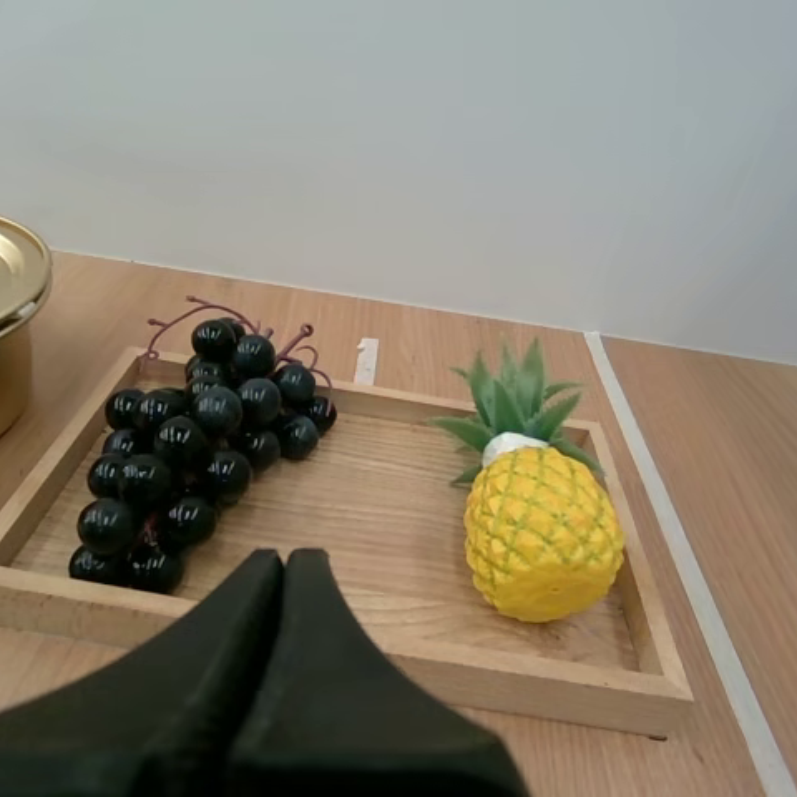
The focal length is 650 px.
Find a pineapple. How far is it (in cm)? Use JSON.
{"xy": [543, 547], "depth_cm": 22.4}
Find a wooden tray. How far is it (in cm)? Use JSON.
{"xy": [374, 498], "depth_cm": 30.4}
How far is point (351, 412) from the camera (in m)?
0.351
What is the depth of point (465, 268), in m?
0.467
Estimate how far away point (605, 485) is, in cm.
31.2
